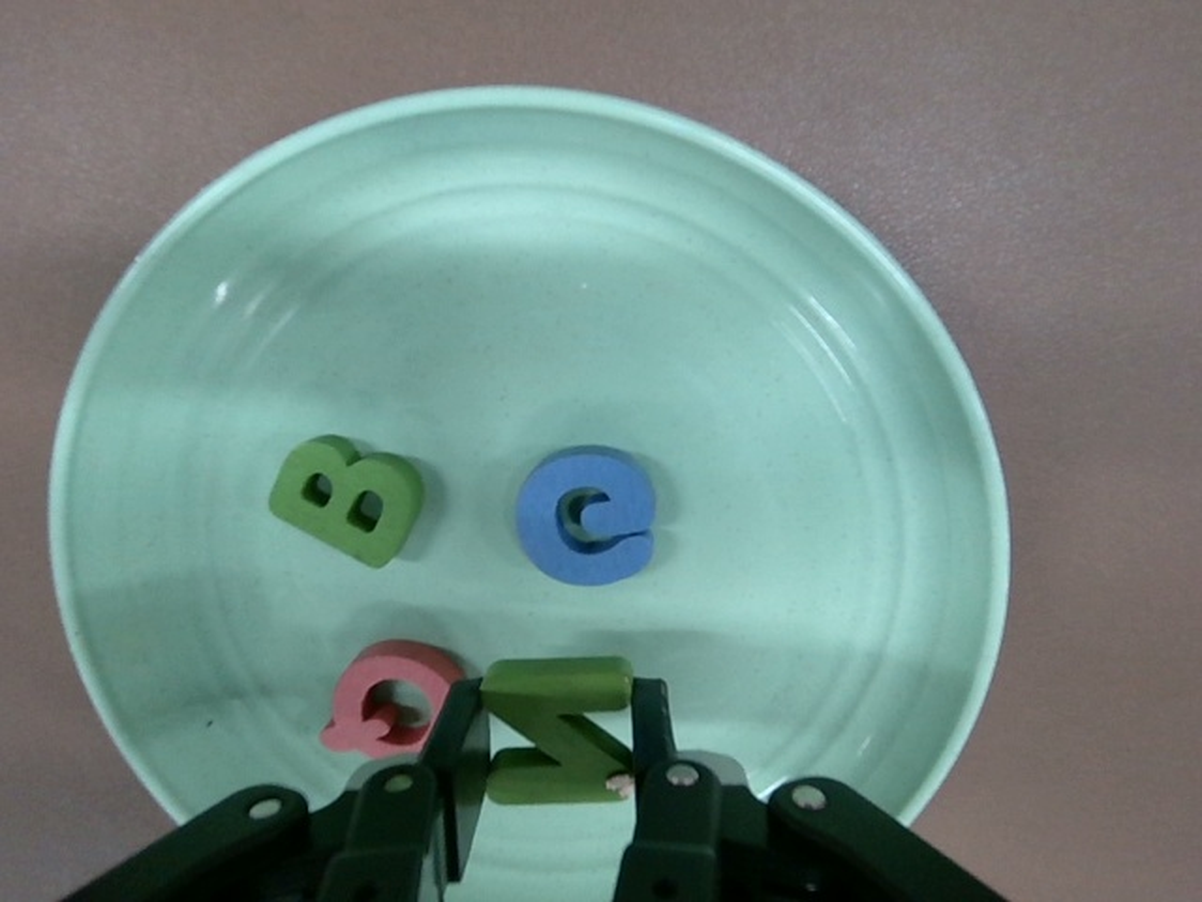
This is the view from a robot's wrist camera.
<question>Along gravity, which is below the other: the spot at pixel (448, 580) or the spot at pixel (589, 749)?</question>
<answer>The spot at pixel (448, 580) is lower.</answer>
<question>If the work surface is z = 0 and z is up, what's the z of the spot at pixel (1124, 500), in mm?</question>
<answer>Its height is 0 millimetres.</answer>
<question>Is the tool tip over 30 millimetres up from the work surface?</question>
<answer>nope</answer>
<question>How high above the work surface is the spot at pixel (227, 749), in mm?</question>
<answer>It's 16 millimetres up.</answer>
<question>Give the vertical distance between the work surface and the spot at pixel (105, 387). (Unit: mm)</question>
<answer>It's 24 millimetres up.</answer>
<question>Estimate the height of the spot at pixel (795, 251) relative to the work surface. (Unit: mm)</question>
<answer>It's 16 millimetres up.</answer>
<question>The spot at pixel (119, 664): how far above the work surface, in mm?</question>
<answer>It's 23 millimetres up.</answer>
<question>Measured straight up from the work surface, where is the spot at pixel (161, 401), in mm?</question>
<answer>Its height is 16 millimetres.</answer>
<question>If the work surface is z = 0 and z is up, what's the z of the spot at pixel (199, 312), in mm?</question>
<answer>It's 16 millimetres up.</answer>
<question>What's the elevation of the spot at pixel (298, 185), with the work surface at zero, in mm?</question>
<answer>It's 21 millimetres up.</answer>
